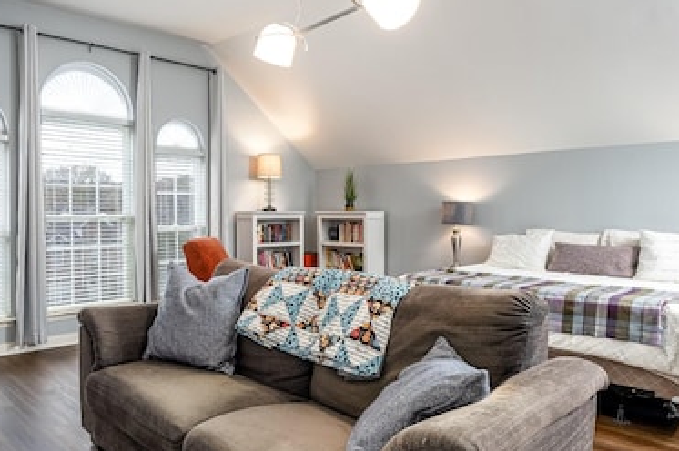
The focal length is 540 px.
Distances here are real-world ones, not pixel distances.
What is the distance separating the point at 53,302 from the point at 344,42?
11.3 ft

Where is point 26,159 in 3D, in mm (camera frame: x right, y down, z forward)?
(-2541, -537, 4156)

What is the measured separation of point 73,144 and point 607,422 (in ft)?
14.7

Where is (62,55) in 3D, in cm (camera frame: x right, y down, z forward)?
(-239, -146, 443)

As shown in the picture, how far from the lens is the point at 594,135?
15.4ft

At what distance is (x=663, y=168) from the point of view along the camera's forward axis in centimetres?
447

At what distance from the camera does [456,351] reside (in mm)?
1885

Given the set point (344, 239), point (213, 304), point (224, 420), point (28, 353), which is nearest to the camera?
point (224, 420)

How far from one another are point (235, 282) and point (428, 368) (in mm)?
1251

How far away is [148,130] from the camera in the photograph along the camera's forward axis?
16.0ft

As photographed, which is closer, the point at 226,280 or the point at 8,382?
the point at 226,280

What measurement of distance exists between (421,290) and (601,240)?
3.04 metres

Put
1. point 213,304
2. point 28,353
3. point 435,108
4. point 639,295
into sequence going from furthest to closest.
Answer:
point 435,108 > point 28,353 > point 639,295 > point 213,304

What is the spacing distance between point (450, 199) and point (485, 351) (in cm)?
398

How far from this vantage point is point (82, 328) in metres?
2.53

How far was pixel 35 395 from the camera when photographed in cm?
329

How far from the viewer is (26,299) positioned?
420 centimetres

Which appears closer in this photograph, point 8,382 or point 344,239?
point 8,382

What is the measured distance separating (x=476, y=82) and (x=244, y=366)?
3.30 metres

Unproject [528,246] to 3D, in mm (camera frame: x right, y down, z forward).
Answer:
(1601, 178, 4793)

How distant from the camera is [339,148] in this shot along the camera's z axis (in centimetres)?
629

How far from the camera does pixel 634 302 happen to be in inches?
125

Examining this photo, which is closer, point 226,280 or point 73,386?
point 226,280
